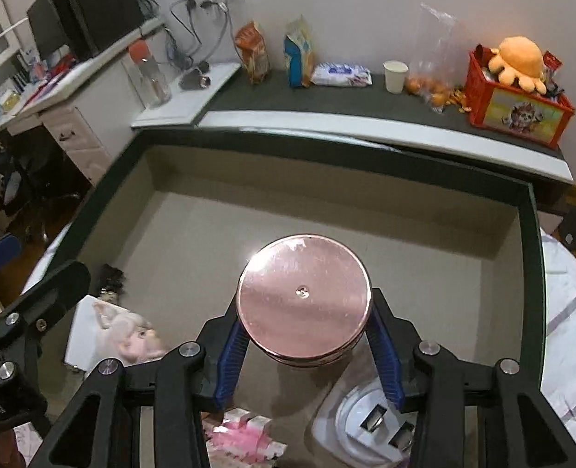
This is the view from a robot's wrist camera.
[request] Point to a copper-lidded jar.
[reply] (x=303, y=300)
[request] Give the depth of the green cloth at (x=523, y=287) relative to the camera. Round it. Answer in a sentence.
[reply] I don't see a green cloth.
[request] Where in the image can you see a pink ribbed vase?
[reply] I can't spot any pink ribbed vase.
